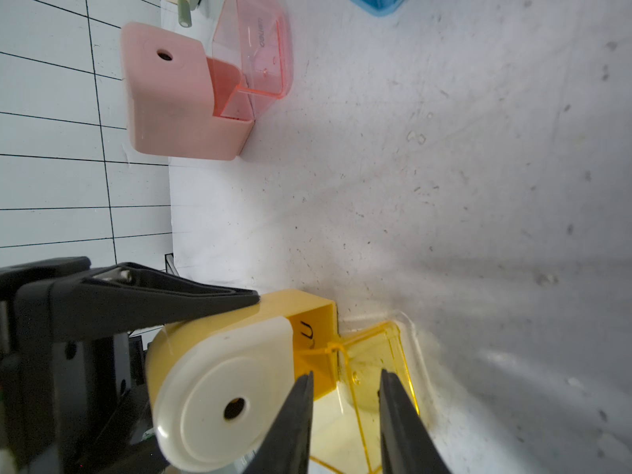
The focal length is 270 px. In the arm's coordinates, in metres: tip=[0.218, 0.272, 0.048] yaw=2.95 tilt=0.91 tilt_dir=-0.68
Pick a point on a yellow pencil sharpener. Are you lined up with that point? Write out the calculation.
Yellow pencil sharpener: pixel (224, 369)
Going straight down, the gripper lands at: (403, 357)
Gap right in the image ≈ -0.034 m
Gap up in the image ≈ 0.004 m
Image right, in the arm's axes = (cos(yaw), sin(yaw)) = (cos(2.95), sin(2.95)) = (-0.982, 0.190)
Image up, in the arm's axes = (-sin(yaw), cos(yaw)) = (-0.190, -0.982)
Move = gap right · image right + gap up · image up = -0.034 · (-0.982, 0.190) + 0.004 · (-0.190, -0.982) = (0.033, -0.010) m
Target = tip + move = (0.218, 0.272) + (0.033, -0.010) = (0.251, 0.262) m
Distance to move = √(0.033² + (-0.010)²) = 0.034 m
Lined up (within 0.02 m)? 0.034 ≥ 0.02, so no
